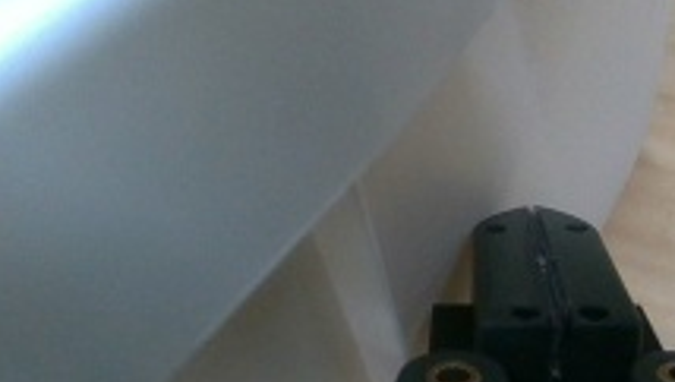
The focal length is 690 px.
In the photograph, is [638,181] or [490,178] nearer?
[490,178]

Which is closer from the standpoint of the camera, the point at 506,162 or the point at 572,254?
the point at 572,254

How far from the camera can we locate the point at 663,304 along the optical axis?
0.508 ft

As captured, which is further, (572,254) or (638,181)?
(638,181)

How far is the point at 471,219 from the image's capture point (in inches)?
4.15

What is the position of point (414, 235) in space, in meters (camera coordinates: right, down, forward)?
(0.011, 0.006, 0.091)

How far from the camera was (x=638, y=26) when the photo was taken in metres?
0.16

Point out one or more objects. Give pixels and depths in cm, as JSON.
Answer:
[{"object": "wall", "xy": [550, 64], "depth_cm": 11.5}]

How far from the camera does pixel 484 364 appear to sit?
2.85 inches

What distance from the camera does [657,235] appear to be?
169 mm

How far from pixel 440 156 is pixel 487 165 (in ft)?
0.05

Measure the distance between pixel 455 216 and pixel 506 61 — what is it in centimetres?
2.3

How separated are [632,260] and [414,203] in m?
0.10

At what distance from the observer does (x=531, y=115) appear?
0.11 metres

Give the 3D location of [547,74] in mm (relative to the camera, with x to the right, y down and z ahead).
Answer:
(36, -20, 115)

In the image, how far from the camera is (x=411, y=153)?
86 mm

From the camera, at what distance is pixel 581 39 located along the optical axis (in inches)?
5.07
